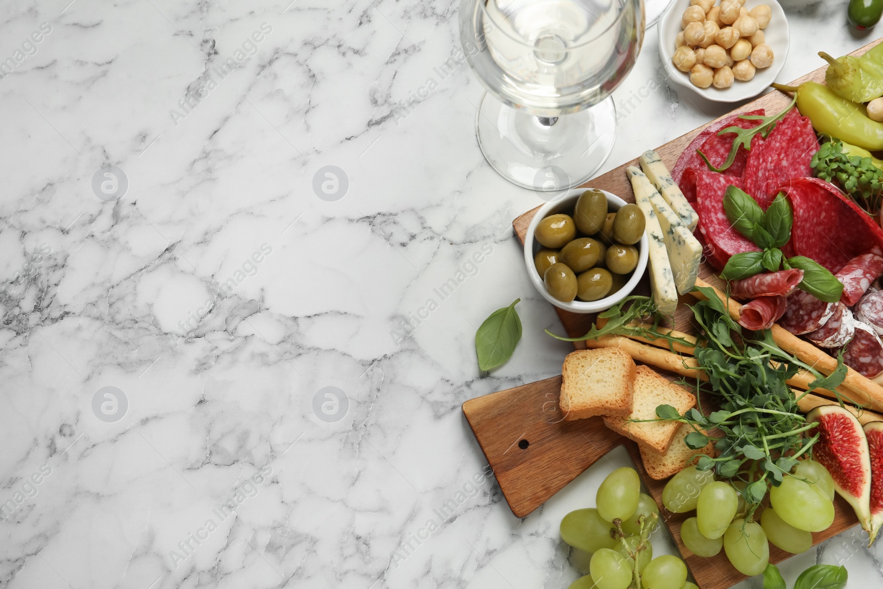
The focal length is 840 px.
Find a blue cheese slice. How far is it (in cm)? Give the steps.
Location: (655, 247)
Edges: (634, 166), (669, 314)
Size in the image = √((669 − 634)² + (314 − 166)²) = 152 px
Real size ≈ 8.1 cm
Depth = focal length × real size ÷ size in the image = 840 × 8.1 ÷ 152 = 44.8 cm
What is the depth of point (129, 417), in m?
0.49
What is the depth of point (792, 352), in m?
0.46
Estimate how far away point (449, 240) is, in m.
0.50
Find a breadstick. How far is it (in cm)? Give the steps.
Location: (652, 355)
Edges: (585, 340), (707, 377)
Size in the image = √((707 − 585)² + (377 − 340)²) = 127 px
Real size ≈ 7.0 cm
Depth = focal length × real size ÷ size in the image = 840 × 7.0 ÷ 127 = 46.3 cm
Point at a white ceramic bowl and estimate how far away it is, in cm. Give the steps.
Location: (536, 247)
Edges: (538, 210), (622, 300)
Size in the image = √((622 − 538)² + (300 − 210)²) = 123 px
Real size ≈ 6.4 cm
Depth = focal length × real size ÷ size in the image = 840 × 6.4 ÷ 123 = 43.7 cm
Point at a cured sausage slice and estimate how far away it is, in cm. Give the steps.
Location: (717, 218)
Edges: (706, 170), (726, 262)
Size in the image = √((726 − 706)² + (262 − 170)²) = 94 px
Real size ≈ 5.1 cm
Depth = focal length × real size ÷ size in the image = 840 × 5.1 ÷ 94 = 45.6 cm
